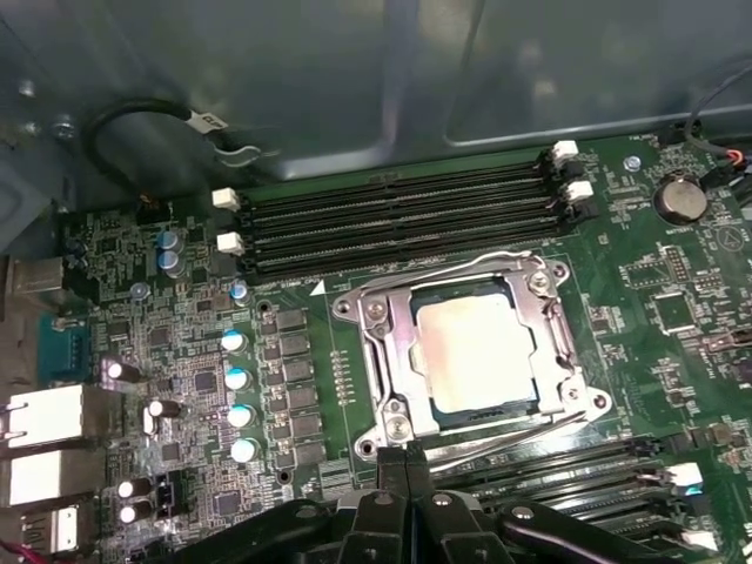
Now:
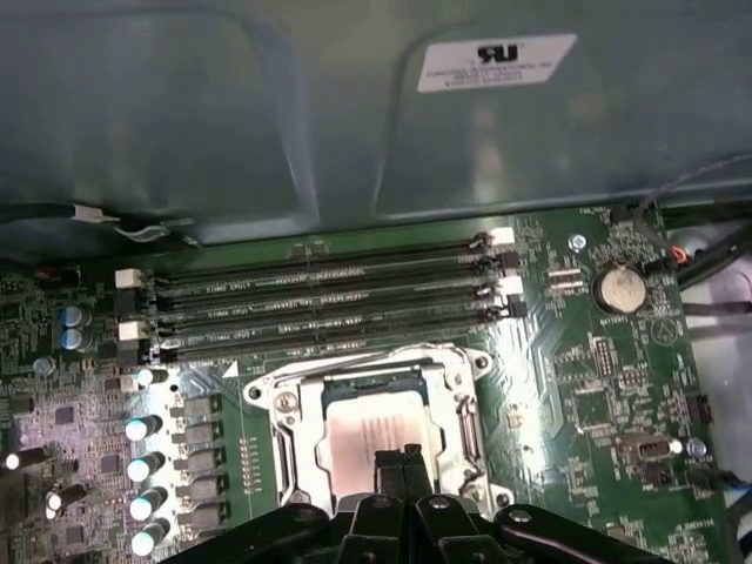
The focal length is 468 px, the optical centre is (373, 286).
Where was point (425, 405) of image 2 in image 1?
[512, 308]
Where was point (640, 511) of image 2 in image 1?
[742, 410]
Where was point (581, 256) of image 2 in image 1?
[637, 176]
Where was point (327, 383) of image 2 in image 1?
[414, 292]
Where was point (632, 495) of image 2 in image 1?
[730, 394]
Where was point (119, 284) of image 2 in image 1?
[216, 202]
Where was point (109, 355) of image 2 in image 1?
[201, 279]
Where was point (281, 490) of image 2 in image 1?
[376, 399]
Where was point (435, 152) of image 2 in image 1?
[515, 34]
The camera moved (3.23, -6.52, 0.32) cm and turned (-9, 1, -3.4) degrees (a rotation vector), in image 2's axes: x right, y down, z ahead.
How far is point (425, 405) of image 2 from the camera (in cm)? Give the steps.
Same point in image 1: (512, 308)
Lens distortion: small
With the camera's turn undone = (512, 308) rotated by (9, -1, 3.4) degrees = (504, 242)
Shift in y = 242 − 405 = -163 px
Pixels from centre = 242 − 286 = -44 px
Depth = (focal length × move down − pixels from centre × move ahead) / shift = (468 × (-6.52) − (-44) × 0.32) / (-163) = (-3051.36 − (-14.08)) / (-163) = -3037.28 / (-163) = 18.6 cm
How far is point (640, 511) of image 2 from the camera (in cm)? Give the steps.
Same point in image 1: (742, 410)
Lens distortion: small
With the camera's turn undone = (742, 410) rotated by (9, -1, 3.4) degrees = (712, 353)
Shift in y = 353 − 511 = -158 px
Pixels from centre = 353 − 286 = 67 px
Depth = (focal length × move down − pixels from centre × move ahead) / shift = (468 × (-6.52) − 67 × 0.32) / (-158) = (-3051.36 − 21.44) / (-158) = -3072.8 / (-158) = 19.4 cm
